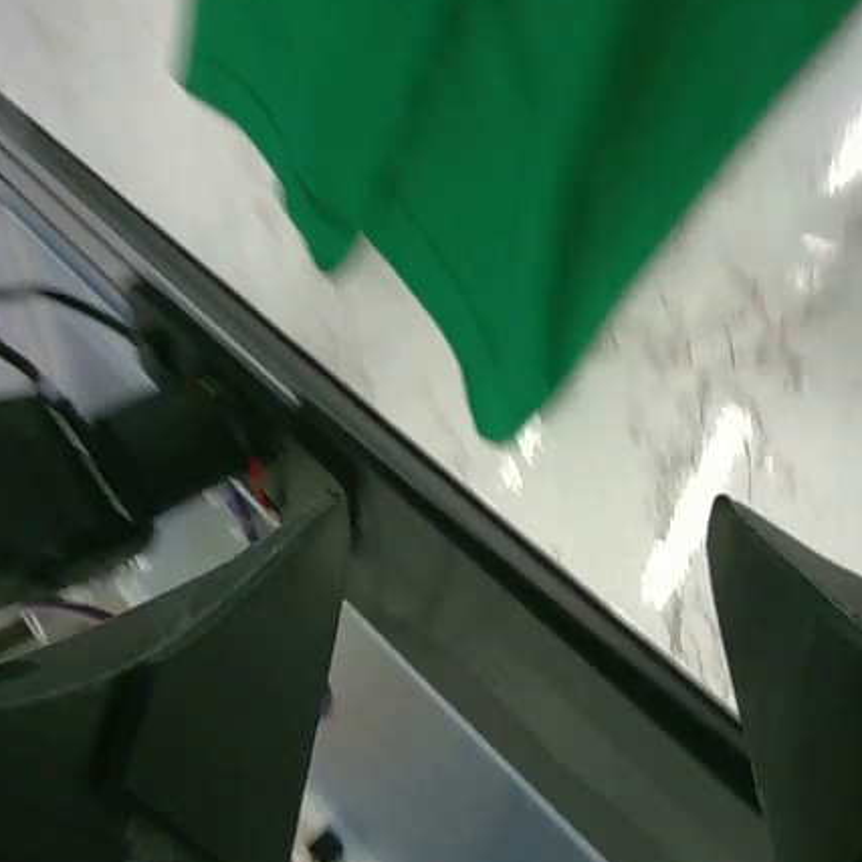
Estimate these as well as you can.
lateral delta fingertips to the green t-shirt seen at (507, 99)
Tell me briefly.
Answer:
Maybe 0.5 cm to the left.
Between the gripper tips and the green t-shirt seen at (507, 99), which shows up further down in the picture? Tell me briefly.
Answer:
The gripper tips are further down in the picture.
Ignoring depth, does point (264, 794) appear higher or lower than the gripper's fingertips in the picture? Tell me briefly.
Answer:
In the picture, point (264, 794) appears lower than the gripper's fingertips.
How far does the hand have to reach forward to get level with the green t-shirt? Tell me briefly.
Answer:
The green t-shirt: 12.5 cm.
